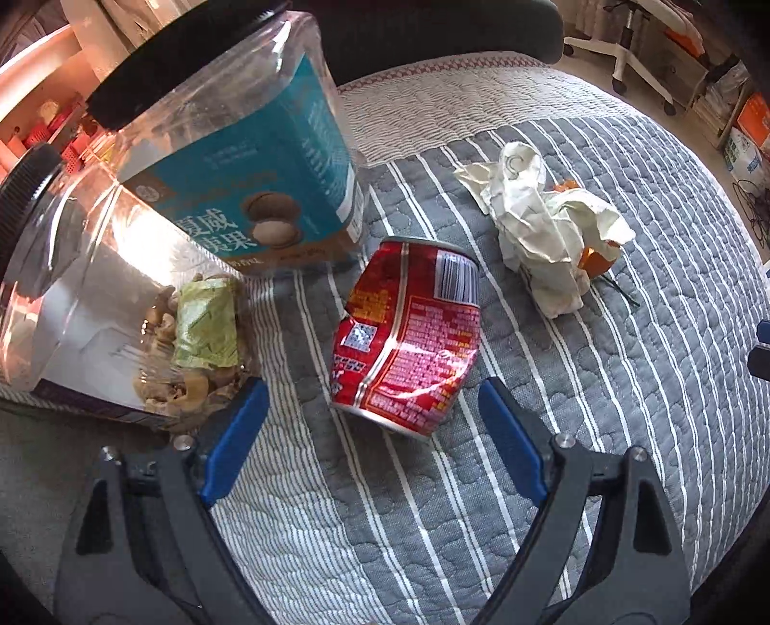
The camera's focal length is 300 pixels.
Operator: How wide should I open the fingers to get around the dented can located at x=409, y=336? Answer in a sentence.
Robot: The dented can located at x=409, y=336 has a width of 5.8 cm.
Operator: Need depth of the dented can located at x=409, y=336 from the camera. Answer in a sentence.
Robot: The camera sees the dented can located at x=409, y=336 at a depth of 11.5 cm.
